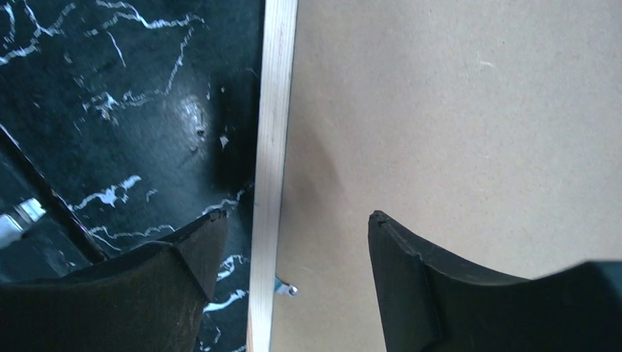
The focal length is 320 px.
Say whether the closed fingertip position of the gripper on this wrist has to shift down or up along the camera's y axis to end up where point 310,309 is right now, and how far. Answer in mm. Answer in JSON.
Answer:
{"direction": "down", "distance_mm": 71}

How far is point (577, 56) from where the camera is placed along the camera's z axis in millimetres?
188

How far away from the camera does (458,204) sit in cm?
20.4

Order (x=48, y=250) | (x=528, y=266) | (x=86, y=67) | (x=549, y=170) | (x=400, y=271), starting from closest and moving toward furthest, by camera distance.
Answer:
(x=400, y=271), (x=86, y=67), (x=48, y=250), (x=549, y=170), (x=528, y=266)

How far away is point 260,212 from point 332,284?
72mm

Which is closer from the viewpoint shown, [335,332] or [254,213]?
[254,213]

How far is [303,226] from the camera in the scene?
195 mm

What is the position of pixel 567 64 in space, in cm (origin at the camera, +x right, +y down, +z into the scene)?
(15.4, -6.9, 18.9)

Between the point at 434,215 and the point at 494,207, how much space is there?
0.145 feet

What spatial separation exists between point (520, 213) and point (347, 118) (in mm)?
143

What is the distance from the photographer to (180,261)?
0.308 ft

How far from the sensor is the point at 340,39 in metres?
0.163

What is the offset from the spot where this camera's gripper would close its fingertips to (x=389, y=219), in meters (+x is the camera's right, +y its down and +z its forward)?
(0.039, -0.001, -0.020)

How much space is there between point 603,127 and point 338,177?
18.1cm

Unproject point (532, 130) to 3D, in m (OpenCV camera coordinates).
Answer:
(0.140, -0.031, 0.199)

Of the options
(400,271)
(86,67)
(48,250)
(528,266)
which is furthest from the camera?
(528,266)

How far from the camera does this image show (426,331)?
2.91 inches

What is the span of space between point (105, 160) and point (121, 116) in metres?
0.027

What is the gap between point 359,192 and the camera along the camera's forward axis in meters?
0.192

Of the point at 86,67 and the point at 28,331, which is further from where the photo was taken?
the point at 86,67

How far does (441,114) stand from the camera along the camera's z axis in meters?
0.184

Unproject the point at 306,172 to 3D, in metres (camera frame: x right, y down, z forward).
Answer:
(-0.003, -0.004, 0.184)

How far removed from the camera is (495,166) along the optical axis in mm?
202

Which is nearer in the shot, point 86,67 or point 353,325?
point 86,67

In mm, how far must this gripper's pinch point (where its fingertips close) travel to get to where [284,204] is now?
40

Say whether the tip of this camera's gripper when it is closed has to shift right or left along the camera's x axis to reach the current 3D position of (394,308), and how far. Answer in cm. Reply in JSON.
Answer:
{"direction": "right", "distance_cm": 3.4}

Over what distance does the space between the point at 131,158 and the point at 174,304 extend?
0.378ft
